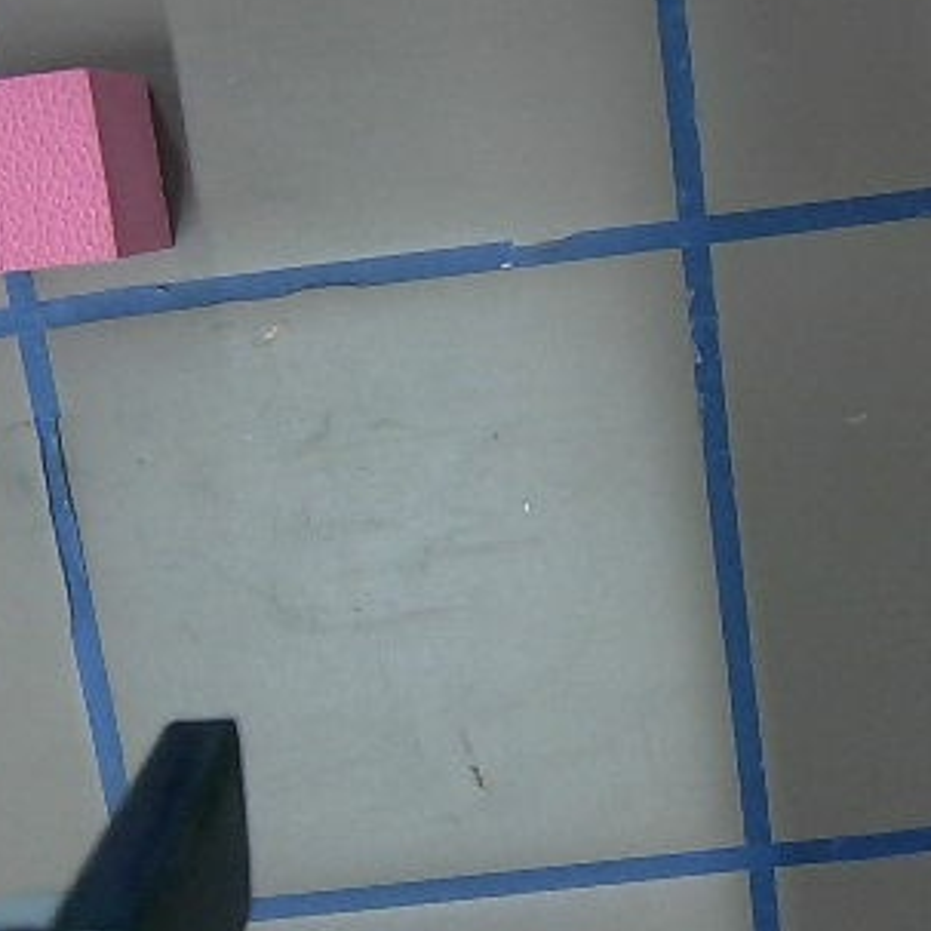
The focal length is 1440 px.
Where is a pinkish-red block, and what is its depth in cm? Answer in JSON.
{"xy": [32, 164], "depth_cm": 44.2}
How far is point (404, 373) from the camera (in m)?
0.514
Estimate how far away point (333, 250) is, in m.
0.507
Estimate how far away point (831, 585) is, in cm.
52.5
